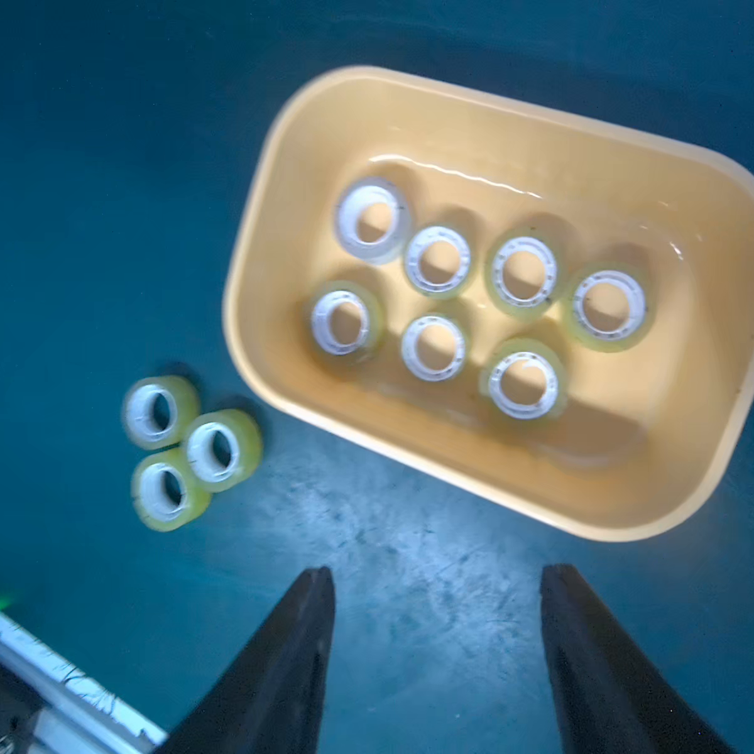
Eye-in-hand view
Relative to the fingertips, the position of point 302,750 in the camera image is lower.
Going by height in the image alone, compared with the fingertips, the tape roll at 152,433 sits higher.
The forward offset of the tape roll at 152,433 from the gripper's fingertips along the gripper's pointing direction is 171 millimeters.
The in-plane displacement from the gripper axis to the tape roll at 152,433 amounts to 184 millimeters to the left and 76 millimeters down.
